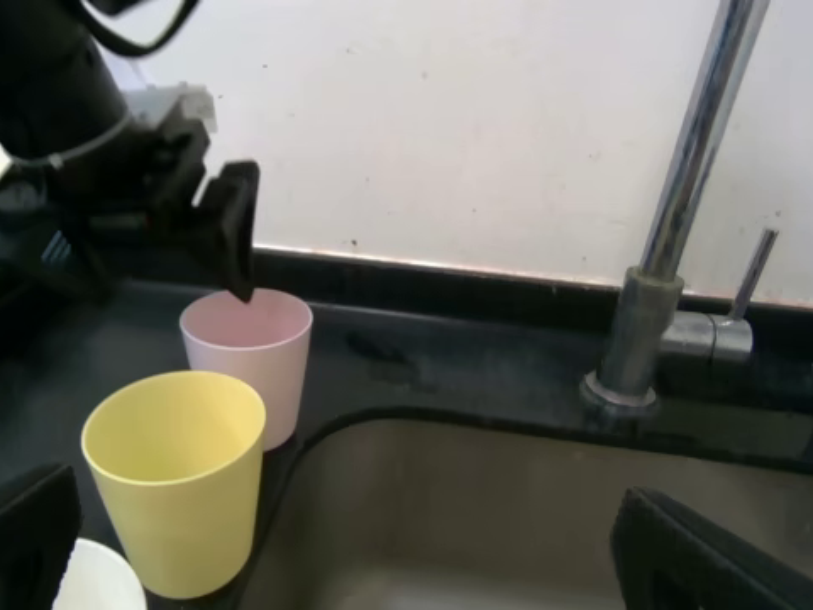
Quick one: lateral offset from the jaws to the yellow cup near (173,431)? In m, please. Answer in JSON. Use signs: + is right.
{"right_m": -0.089}
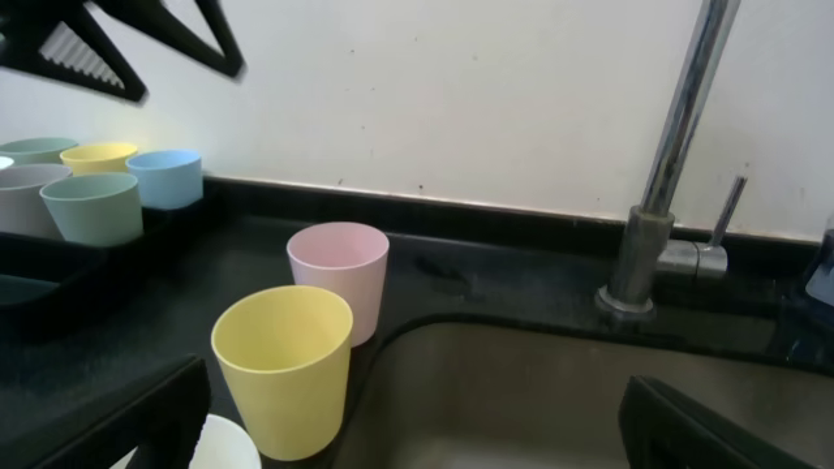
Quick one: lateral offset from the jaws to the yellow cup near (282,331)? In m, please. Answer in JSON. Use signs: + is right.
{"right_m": -0.089}
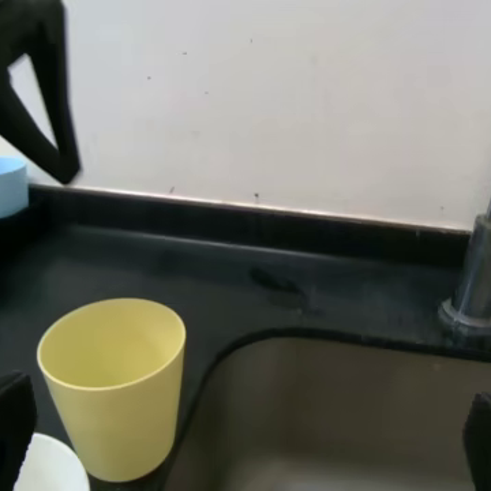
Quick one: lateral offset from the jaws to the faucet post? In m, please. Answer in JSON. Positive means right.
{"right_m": 0.189}
